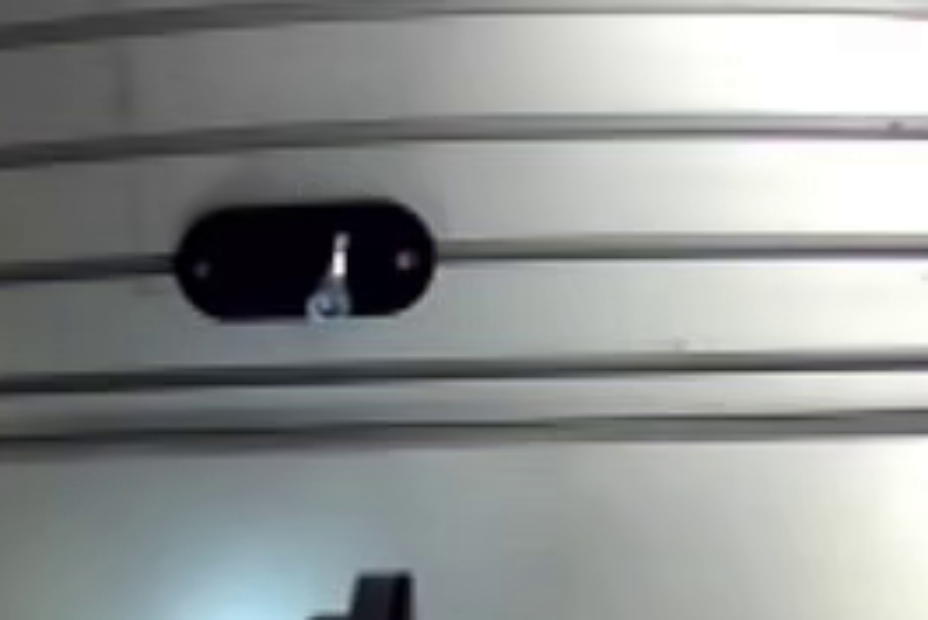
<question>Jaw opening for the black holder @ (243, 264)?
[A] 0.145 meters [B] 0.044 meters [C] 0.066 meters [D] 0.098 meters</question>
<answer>B</answer>
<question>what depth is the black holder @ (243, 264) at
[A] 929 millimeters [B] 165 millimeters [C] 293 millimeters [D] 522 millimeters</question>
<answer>D</answer>
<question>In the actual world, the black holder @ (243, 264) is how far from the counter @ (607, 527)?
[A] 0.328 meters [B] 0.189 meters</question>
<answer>B</answer>
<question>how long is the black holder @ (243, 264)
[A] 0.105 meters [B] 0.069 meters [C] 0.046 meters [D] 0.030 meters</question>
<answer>A</answer>
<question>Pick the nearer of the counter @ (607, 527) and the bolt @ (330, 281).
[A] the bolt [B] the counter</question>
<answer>A</answer>
